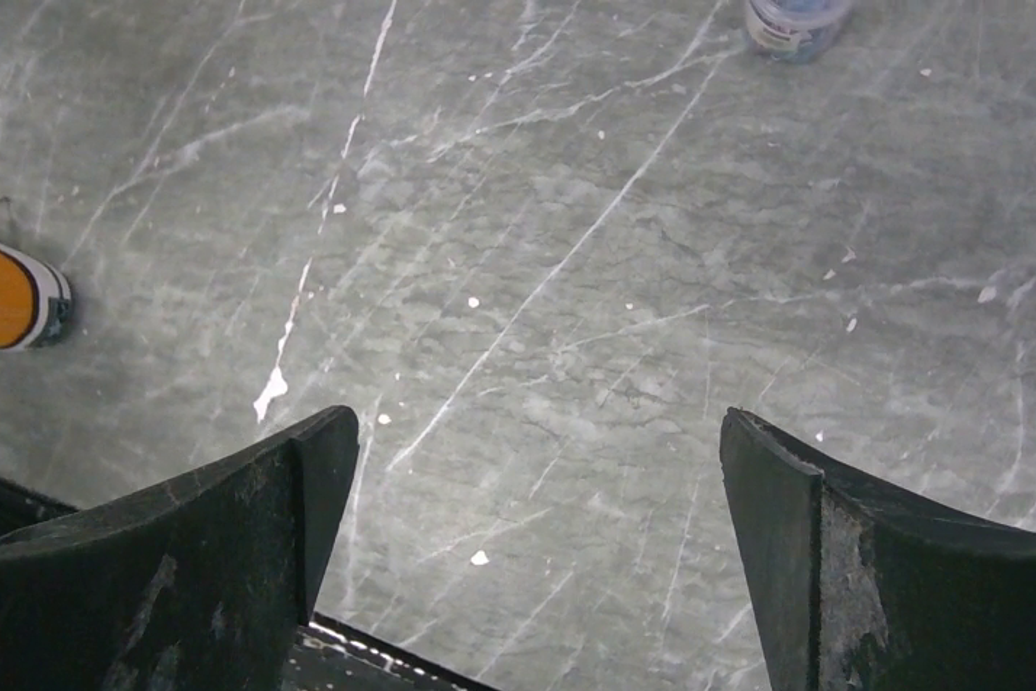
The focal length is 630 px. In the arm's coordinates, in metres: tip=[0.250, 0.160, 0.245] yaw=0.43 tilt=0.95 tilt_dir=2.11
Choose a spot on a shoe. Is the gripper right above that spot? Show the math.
Shoe: pixel (5, 304)
Where the gripper would land: (612, 402)
Gap right in the picture ≈ -0.383 m
Gap up in the picture ≈ 0.062 m
Picture right, in the arm's axes = (cos(yaw), sin(yaw)) = (cos(0.43), sin(0.43)) = (0.909, 0.417)
Picture up, in the arm's axes = (-sin(yaw), cos(yaw)) = (-0.417, 0.909)
Move = gap right · picture right + gap up · picture up = -0.383 · (0.909, 0.417) + 0.062 · (-0.417, 0.909) = (-0.374, -0.103) m
Target = tip + move = (0.250, 0.160) + (-0.374, -0.103) = (-0.124, 0.057) m
Distance to move = √((-0.374)² + (-0.103)²) = 0.388 m
Lined up (within 0.02 m)? 0.388 ≥ 0.02, so no
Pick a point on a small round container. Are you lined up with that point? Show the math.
Small round container: pixel (791, 39)
Where the gripper would land: (612, 402)
Gap right in the picture ≈ 0.102 m
Gap up in the picture ≈ 0.199 m
Picture right, in the arm's axes = (cos(yaw), sin(yaw)) = (cos(0.43), sin(0.43)) = (0.909, 0.417)
Picture up, in the arm's axes = (-sin(yaw), cos(yaw)) = (-0.417, 0.909)
Move = gap right · picture right + gap up · picture up = 0.102 · (0.909, 0.417) + 0.199 · (-0.417, 0.909) = (0.010, 0.223) m
Target = tip + move = (0.250, 0.160) + (0.010, 0.223) = (0.260, 0.383) m
Distance to move = √(0.010² + 0.223²) = 0.223 m
Lined up (within 0.02 m)? 0.223 ≥ 0.02, so no
